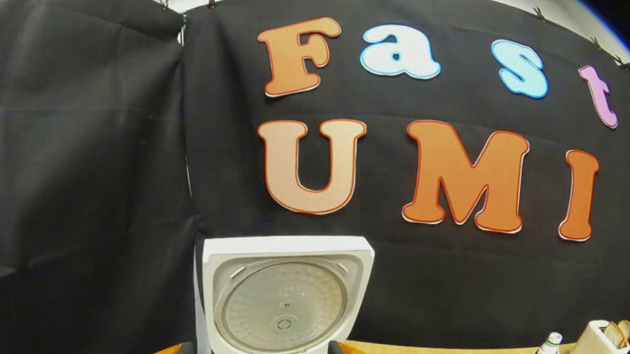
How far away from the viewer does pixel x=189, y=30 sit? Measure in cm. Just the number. 96.8
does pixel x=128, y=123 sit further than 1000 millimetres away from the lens No.
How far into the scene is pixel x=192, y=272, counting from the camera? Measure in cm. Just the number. 91.1
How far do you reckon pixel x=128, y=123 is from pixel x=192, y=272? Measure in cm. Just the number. 62.8
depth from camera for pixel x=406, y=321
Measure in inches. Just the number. 29.8
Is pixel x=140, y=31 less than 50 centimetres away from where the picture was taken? No.
